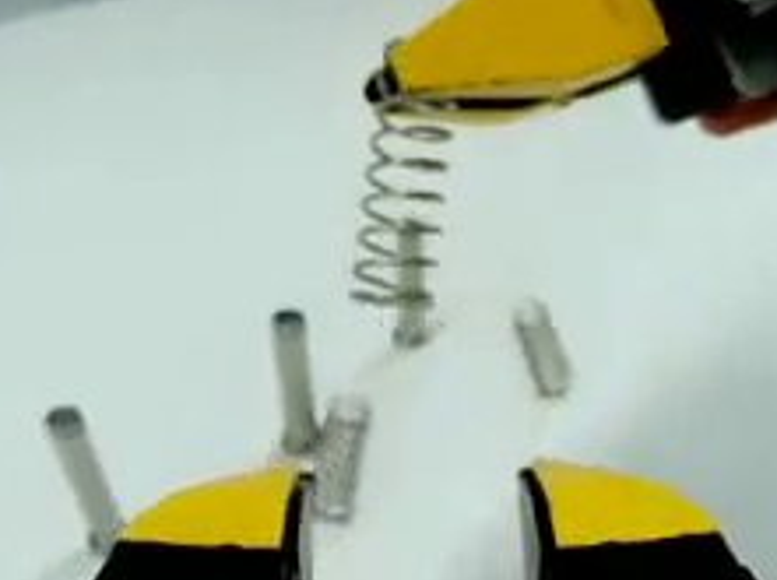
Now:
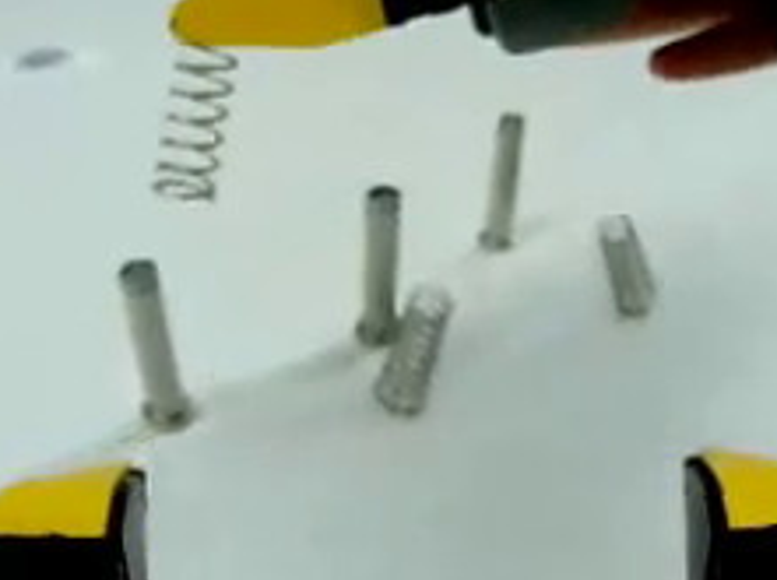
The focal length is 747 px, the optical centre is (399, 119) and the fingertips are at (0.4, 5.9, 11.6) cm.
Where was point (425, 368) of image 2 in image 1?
[350, 473]
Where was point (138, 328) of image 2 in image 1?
[71, 469]
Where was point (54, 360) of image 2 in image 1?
out of view
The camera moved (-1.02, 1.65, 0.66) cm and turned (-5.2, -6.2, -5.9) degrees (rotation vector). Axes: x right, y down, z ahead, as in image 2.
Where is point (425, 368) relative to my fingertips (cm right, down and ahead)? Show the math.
Same point in image 1: (350, 473)
Lens distortion: too large to triangulate
Estimated depth ≈ 23.8 cm
Right of the camera ≈ 0.8 cm
Down from the camera ≈ 8.3 cm
From the fingertips = (right, down, depth) - fingertips = (0.8, 8.3, 23.8) - (0.4, 5.9, 11.6) = (0.4, 2.4, 12.2) cm
If I closed now, would that point be between the fingertips? no
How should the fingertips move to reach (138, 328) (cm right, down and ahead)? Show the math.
Same point in image 1: (71, 469)
Lens distortion: too large to triangulate
Estimated depth ≈ 19.5 cm
Right of the camera ≈ -7.3 cm
Down from the camera ≈ 5.9 cm
From the fingertips = (right, down, depth) - fingertips = (-7.3, 5.9, 19.5) - (0.4, 5.9, 11.6) = (-7.7, 0.0, 7.9) cm
If I closed now, would that point be between the fingertips? no
